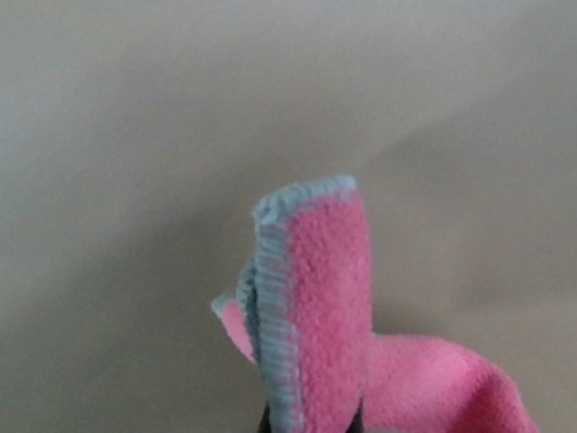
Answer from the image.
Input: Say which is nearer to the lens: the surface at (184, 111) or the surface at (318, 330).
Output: surface at (318, 330)
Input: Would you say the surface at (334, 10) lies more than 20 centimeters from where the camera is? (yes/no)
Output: Yes.
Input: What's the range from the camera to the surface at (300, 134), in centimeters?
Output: 25.7
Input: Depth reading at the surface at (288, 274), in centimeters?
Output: 11.7
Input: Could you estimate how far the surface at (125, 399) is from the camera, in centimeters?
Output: 30.0
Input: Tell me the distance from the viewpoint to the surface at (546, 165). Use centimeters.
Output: 25.8
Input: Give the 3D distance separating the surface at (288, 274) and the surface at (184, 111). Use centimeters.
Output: 15.4
